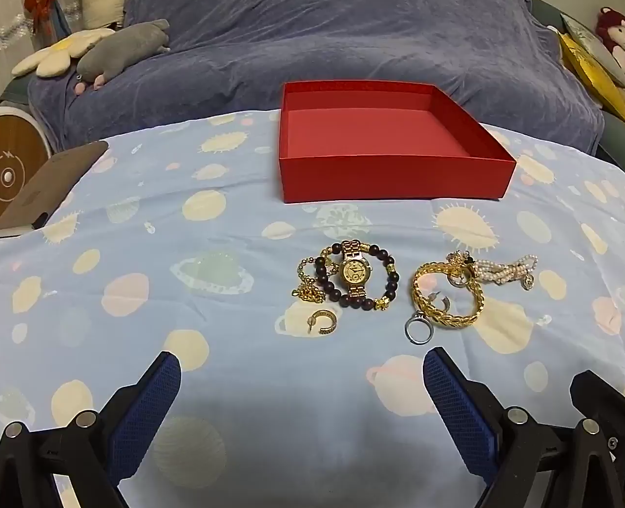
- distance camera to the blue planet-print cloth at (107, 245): 25 centimeters
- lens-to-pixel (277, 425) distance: 15 centimeters
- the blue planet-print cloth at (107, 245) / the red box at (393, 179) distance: 28 centimeters
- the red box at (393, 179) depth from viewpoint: 26 centimeters
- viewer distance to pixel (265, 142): 36 centimeters
